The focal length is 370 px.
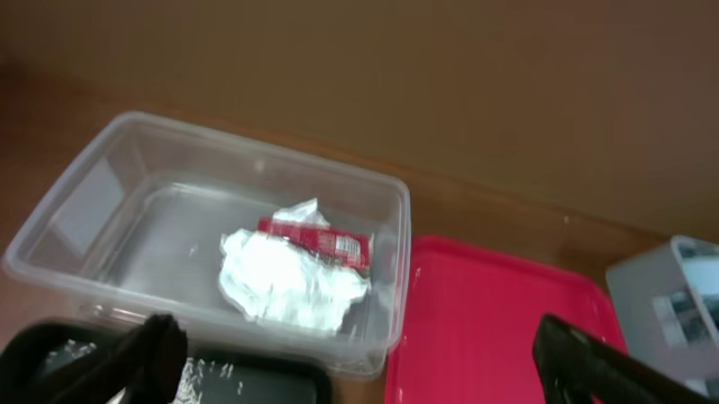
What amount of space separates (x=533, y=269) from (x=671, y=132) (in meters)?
0.245

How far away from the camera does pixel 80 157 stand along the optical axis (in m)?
0.331

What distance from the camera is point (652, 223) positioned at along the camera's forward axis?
23.27 inches

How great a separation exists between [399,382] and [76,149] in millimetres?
475

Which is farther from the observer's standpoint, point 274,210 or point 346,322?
point 274,210

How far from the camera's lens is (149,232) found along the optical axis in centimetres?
40.6

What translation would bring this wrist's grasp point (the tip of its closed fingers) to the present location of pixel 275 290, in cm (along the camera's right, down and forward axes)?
(-8.6, 5.6, 28.1)

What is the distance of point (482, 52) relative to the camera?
0.408 metres

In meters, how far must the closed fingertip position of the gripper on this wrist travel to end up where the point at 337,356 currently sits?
0.264

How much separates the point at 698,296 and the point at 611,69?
273mm

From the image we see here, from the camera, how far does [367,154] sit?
1.803 ft

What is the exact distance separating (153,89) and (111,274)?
0.268 m

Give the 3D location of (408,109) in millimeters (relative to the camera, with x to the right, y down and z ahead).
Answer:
(63, -123, 479)

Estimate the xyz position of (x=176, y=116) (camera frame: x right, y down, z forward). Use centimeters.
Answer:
(-26.2, -12.5, 51.9)

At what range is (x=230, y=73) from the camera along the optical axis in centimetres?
46.7

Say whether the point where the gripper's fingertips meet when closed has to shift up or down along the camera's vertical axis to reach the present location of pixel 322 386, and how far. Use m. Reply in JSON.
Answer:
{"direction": "down", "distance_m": 0.147}

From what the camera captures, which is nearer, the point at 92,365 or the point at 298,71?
the point at 92,365

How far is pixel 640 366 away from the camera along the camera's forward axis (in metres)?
0.066

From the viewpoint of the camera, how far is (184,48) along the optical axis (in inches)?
17.64

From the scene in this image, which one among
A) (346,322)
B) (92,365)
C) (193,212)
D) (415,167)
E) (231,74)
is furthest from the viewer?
(415,167)

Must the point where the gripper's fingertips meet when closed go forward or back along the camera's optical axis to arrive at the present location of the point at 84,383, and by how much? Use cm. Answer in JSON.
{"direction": "back", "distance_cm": 3.3}

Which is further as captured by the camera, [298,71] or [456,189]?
[456,189]

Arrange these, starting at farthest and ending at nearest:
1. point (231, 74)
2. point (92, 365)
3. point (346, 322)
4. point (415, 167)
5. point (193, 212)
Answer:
point (415, 167) → point (231, 74) → point (193, 212) → point (346, 322) → point (92, 365)

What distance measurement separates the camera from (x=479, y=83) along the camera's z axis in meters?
0.438

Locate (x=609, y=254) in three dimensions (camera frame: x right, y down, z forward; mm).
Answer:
(381, 78, 554)

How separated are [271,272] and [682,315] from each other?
1.530 feet

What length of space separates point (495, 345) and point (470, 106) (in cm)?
29.3
